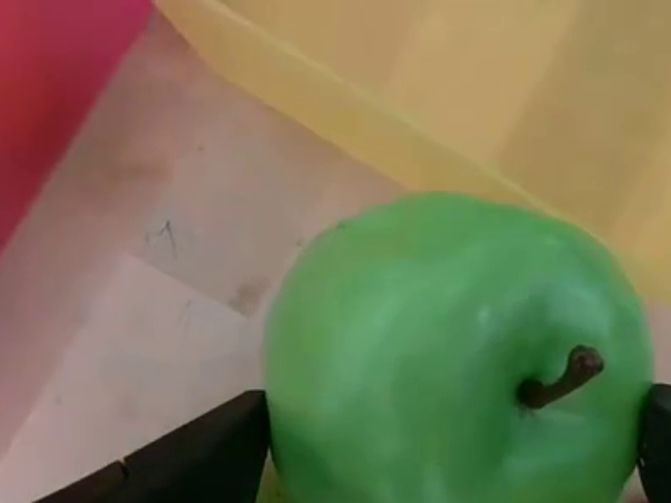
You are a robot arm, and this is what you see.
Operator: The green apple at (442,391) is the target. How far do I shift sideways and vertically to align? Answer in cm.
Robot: Left: 0.4 cm / up: 1.8 cm.
